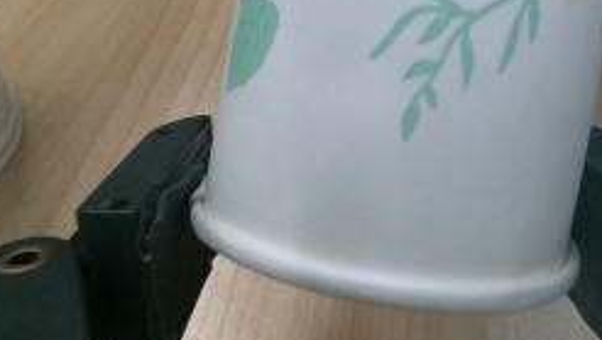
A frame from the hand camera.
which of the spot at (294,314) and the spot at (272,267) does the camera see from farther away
the spot at (294,314)
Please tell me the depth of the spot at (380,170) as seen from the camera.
about 6.0 cm
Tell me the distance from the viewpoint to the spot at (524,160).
about 6.1 cm
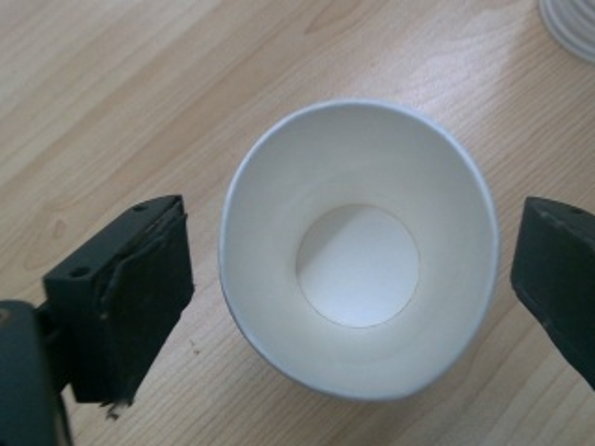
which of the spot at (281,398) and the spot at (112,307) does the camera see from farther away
the spot at (281,398)
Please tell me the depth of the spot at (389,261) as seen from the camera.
about 17.4 cm
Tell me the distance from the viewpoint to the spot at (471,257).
about 10.7 cm
